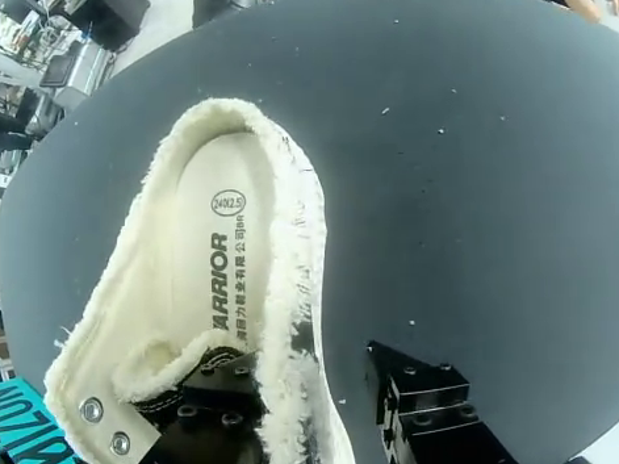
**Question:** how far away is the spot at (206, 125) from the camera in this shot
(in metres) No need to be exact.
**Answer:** Somewhere near 0.10 m.

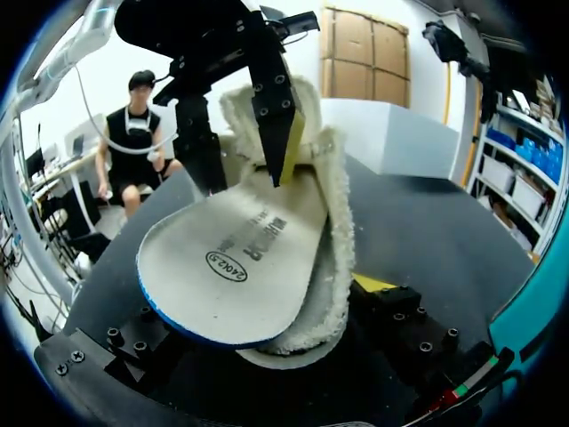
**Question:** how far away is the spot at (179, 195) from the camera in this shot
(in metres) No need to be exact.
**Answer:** Somewhere near 0.24 m.

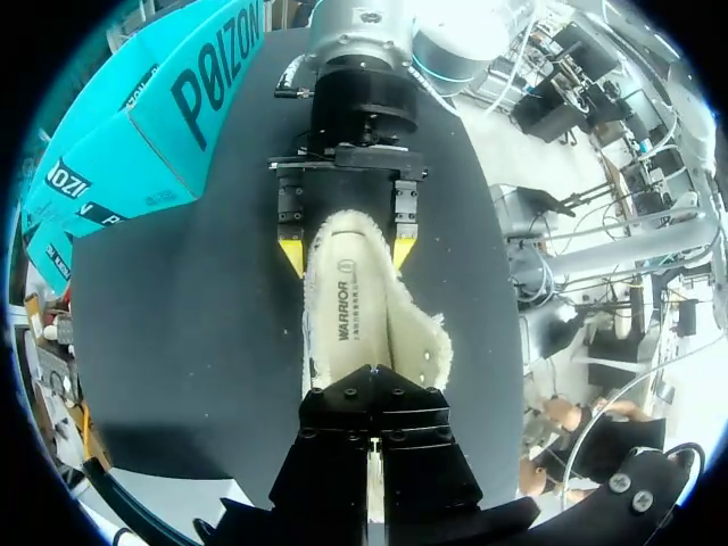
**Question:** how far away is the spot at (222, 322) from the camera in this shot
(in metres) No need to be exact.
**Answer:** Somewhere near 0.20 m.

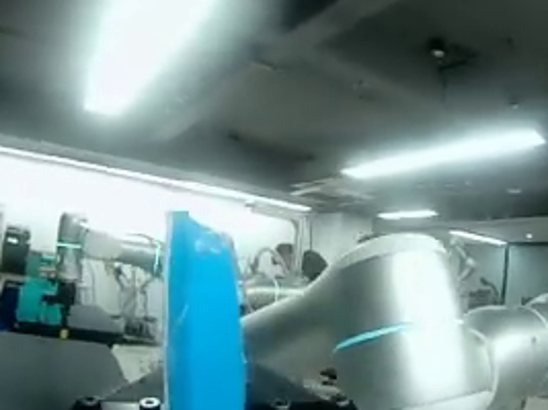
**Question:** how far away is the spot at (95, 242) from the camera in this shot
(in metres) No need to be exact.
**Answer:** Somewhere near 1.22 m.

